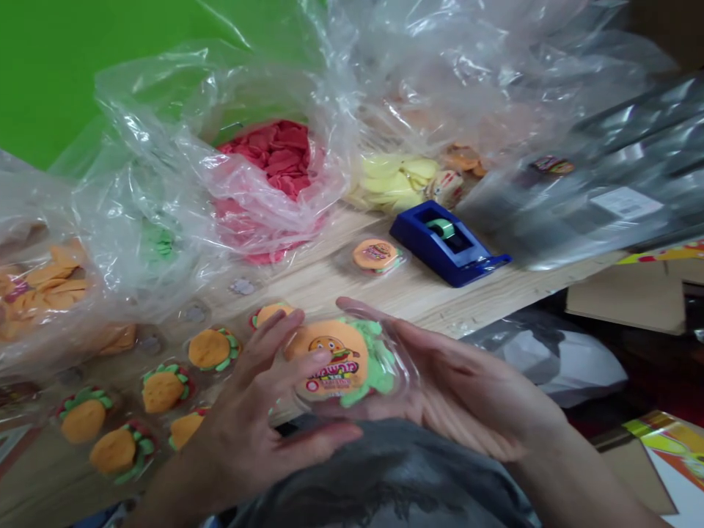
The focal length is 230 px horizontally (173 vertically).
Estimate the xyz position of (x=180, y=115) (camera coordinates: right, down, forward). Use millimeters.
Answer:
(-230, -268, 264)

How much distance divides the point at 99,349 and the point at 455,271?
528 millimetres

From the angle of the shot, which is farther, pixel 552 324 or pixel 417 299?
pixel 552 324

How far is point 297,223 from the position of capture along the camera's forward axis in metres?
0.27

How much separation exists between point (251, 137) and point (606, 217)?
20.85 inches

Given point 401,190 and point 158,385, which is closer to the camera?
point 158,385

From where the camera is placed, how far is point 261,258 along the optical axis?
35.6cm

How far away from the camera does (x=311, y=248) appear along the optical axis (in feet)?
1.25

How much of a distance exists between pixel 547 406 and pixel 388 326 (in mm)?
88

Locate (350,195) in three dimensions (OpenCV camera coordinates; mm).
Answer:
(-5, -146, 378)

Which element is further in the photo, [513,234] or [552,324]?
[552,324]

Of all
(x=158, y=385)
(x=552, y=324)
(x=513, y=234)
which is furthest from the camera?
(x=552, y=324)

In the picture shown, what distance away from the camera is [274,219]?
0.27m

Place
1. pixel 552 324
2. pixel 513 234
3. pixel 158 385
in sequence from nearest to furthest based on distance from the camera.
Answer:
pixel 158 385 < pixel 513 234 < pixel 552 324

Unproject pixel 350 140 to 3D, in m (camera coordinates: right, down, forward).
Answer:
(-0.004, -0.216, 0.310)

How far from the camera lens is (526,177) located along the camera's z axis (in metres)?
0.33

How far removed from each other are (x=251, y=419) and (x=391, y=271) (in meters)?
0.28

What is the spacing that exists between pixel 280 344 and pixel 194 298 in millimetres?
265

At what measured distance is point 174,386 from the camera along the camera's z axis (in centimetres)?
24.7

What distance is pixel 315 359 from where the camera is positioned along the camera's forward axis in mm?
128

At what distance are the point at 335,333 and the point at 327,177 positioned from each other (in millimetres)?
268

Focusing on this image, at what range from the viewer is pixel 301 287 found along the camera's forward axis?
1.165 ft

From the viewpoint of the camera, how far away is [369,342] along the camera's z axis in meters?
0.16
